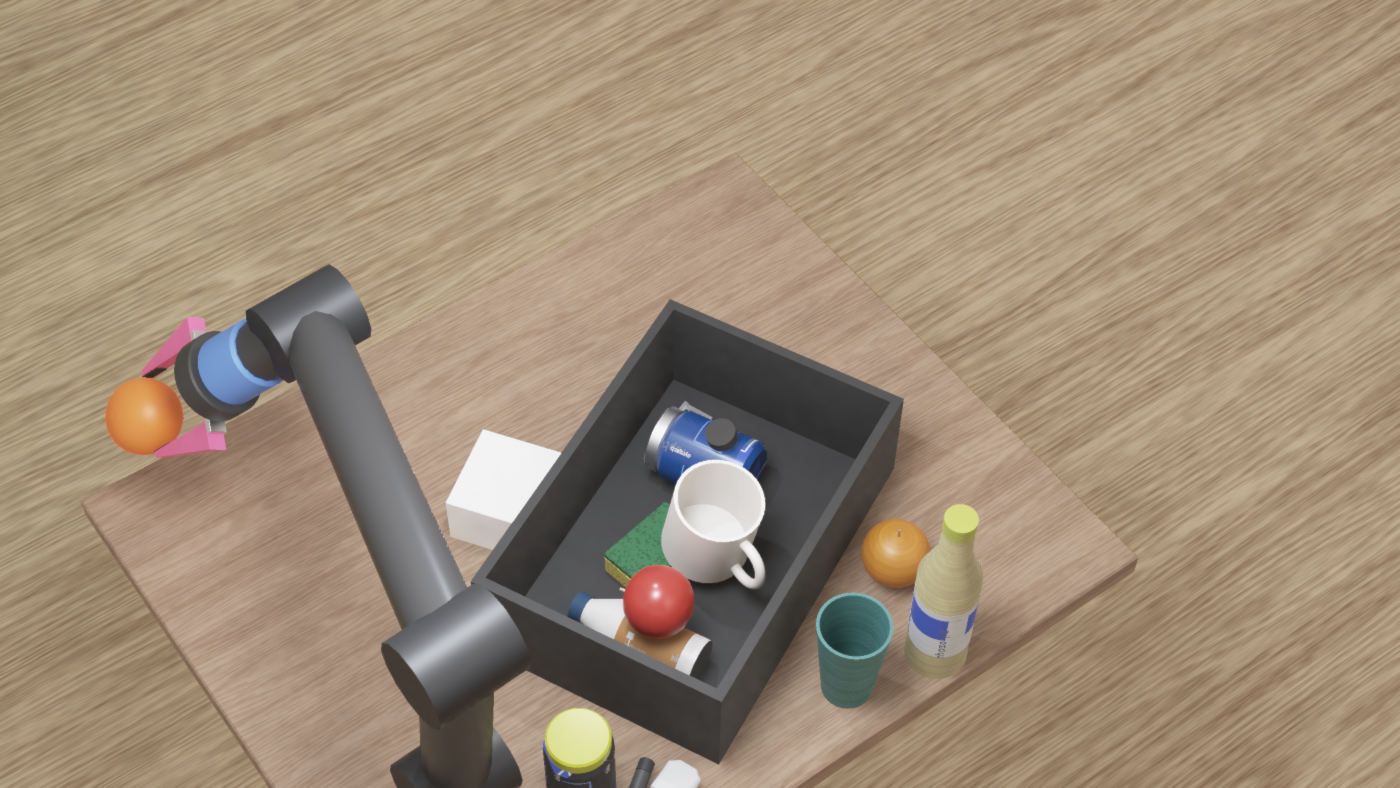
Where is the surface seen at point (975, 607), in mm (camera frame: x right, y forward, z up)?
(252, 2013, -196)

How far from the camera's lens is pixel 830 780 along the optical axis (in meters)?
2.94

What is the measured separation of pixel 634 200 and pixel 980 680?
1007 mm

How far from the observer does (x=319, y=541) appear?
7.139 feet

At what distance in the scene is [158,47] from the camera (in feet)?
12.29

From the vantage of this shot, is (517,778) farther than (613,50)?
No

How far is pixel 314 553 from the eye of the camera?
7.111 feet

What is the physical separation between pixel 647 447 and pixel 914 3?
186.1 cm

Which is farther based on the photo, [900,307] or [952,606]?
[900,307]

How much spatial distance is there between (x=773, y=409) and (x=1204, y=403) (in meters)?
1.28

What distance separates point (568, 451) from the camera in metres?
2.10

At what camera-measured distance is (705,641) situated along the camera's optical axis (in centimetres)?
205.7

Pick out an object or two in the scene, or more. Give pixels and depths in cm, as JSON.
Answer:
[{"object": "box", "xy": [495, 487], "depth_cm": 214.2}, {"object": "bottle", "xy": [945, 598], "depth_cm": 198.0}]

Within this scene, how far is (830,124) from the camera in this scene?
3658 millimetres

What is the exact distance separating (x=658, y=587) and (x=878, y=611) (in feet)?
0.67

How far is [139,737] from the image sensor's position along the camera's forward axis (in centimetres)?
296.4

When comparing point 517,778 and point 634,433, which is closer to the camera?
point 517,778

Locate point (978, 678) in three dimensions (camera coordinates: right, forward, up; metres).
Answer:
(0.385, 3.034, -0.393)
